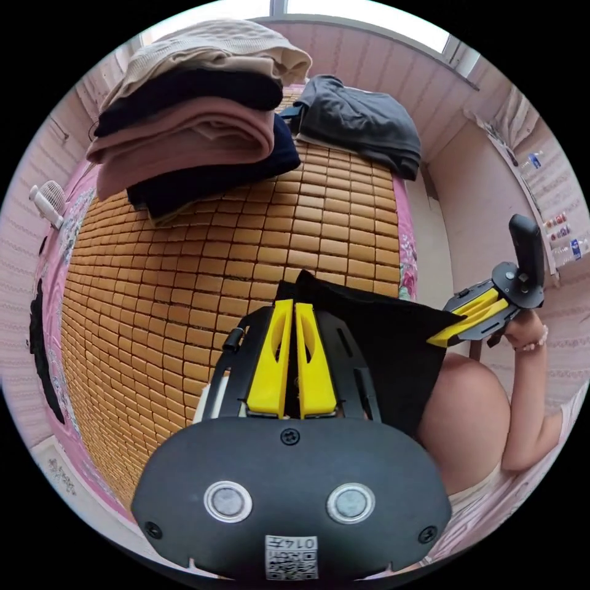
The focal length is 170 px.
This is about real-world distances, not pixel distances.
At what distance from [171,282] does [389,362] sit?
1.159ft

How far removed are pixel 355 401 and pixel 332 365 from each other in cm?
2.0

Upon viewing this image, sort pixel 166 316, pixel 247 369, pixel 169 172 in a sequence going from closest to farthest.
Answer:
pixel 247 369
pixel 169 172
pixel 166 316

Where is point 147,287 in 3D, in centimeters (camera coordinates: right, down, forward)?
(-26.0, -2.3, 23.3)

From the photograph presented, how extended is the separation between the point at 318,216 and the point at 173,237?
246mm

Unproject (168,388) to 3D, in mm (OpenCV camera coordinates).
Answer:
(-208, 143, 214)

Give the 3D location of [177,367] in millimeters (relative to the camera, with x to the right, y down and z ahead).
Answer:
(-184, 104, 217)

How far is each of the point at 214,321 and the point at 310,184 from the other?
26.7 centimetres

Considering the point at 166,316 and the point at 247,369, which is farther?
the point at 166,316

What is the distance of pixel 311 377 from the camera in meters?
0.071

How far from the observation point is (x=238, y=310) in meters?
0.229

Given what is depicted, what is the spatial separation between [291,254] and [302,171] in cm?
16.6

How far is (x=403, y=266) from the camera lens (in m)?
0.244

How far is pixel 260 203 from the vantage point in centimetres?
24.8

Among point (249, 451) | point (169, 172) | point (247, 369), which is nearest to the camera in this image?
point (249, 451)

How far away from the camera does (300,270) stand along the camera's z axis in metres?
0.235

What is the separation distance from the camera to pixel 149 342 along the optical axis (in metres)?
0.223

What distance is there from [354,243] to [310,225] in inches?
2.80

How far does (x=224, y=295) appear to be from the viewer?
234 millimetres

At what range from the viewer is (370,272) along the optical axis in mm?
238

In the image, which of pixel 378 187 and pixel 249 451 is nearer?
pixel 249 451

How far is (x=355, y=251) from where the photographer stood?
0.791 feet

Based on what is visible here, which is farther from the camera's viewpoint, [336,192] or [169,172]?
[336,192]
